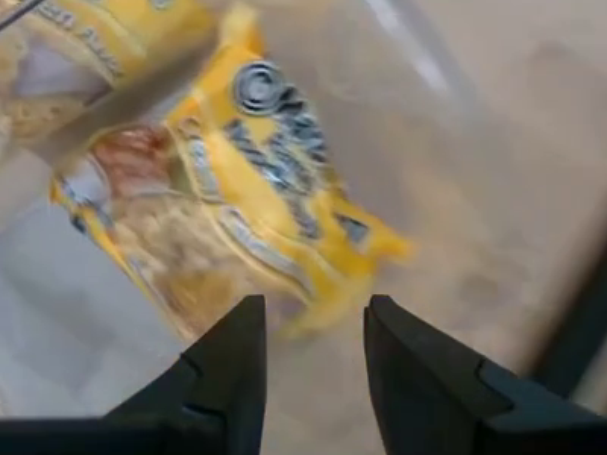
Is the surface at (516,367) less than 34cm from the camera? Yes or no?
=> yes
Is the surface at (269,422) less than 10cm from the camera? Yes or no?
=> no
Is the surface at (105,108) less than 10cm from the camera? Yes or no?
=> no
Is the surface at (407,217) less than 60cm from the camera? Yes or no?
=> yes
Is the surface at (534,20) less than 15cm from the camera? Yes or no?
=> no
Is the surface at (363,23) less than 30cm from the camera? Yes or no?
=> yes
